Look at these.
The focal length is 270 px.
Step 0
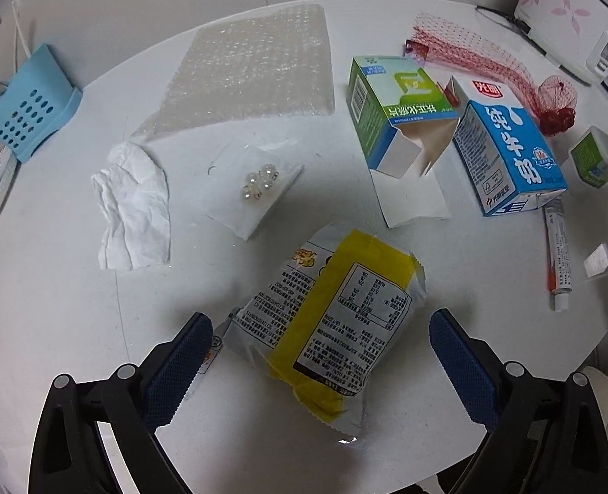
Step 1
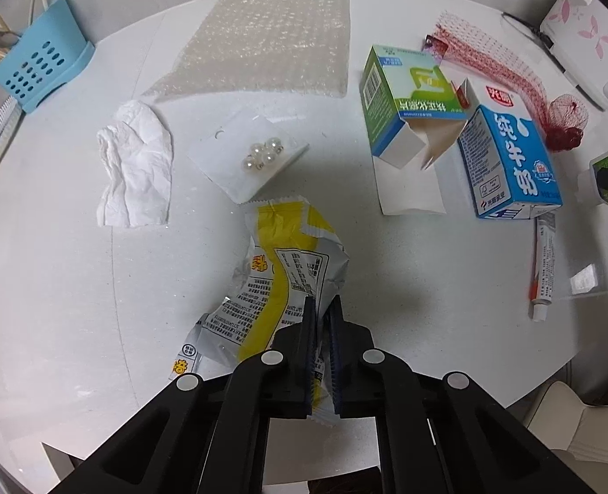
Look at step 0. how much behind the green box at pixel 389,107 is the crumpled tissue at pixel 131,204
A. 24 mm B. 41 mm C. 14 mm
B

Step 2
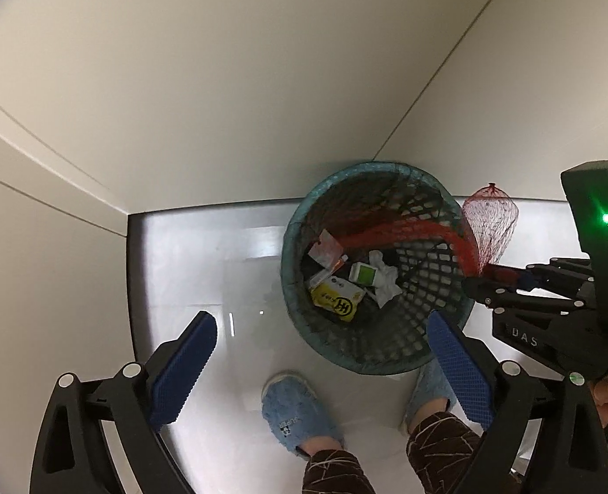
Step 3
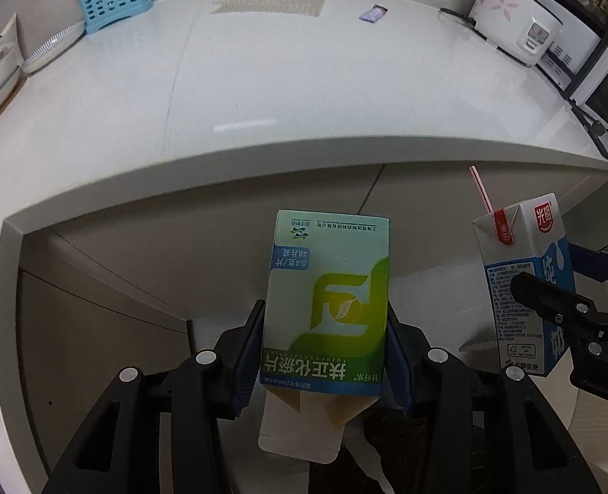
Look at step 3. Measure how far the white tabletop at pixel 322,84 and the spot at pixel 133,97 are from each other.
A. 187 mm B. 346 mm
A

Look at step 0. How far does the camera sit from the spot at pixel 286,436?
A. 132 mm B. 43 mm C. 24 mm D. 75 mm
A

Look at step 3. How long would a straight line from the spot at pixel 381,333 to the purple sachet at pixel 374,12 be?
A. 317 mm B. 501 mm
B

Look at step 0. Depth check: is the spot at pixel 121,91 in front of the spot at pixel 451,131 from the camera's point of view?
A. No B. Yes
A

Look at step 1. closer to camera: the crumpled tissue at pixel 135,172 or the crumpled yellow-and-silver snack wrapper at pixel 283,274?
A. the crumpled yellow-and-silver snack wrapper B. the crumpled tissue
A

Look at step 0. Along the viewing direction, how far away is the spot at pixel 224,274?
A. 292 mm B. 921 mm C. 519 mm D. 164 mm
D

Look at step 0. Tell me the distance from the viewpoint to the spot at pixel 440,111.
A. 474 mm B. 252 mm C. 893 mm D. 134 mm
D

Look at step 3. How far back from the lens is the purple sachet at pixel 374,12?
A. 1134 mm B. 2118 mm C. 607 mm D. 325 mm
D

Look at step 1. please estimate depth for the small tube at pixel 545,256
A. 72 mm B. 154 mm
B

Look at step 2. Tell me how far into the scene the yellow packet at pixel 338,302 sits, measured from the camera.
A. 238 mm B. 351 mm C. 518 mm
C

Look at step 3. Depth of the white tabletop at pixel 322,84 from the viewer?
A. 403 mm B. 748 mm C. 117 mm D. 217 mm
D

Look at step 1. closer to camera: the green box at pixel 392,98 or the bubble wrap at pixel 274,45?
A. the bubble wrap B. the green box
B

